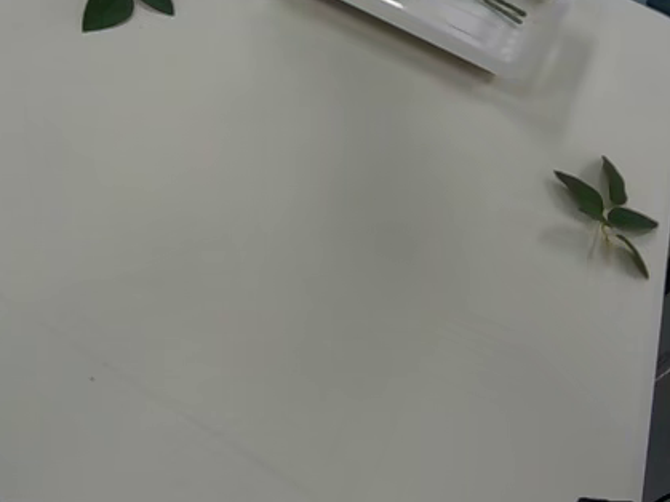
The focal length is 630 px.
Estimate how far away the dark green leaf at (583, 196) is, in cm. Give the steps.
Real size ≈ 6.0 cm
Edge pixels: (558, 171), (603, 216)
Size in the image = √((603 - 558)² + (216 - 171)²) = 64 px
Distance = focal length · real size / size in the image = 630 · 6.0 / 64 = 59.1 cm
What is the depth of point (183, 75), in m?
0.604
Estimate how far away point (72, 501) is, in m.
0.348
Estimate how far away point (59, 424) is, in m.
0.374
